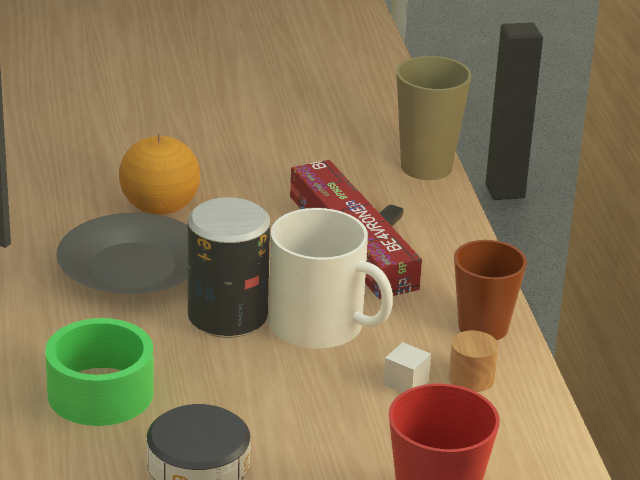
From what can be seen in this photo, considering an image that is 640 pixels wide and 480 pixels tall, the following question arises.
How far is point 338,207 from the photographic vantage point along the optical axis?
1.844 m

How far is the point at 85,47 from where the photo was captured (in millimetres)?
2201

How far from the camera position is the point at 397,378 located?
164.6cm

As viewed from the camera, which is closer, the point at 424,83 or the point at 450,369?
the point at 450,369

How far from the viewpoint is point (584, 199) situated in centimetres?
270.6

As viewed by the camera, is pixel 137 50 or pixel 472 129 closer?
pixel 137 50

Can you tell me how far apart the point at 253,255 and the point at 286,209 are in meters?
0.244

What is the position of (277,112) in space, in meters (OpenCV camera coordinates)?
(-0.047, -0.142, 2.082)

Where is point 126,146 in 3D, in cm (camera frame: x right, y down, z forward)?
(-20.7, -10.0, 200.5)

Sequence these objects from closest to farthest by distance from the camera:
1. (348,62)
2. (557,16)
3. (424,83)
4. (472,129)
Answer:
(424,83) < (348,62) < (472,129) < (557,16)

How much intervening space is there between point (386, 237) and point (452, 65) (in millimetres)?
251

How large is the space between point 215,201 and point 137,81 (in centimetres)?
46.8

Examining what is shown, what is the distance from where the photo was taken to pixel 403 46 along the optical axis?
223.5cm

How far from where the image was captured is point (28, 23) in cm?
224.9

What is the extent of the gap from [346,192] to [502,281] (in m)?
0.251

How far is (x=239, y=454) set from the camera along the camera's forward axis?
1.519 metres

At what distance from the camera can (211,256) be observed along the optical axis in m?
1.663
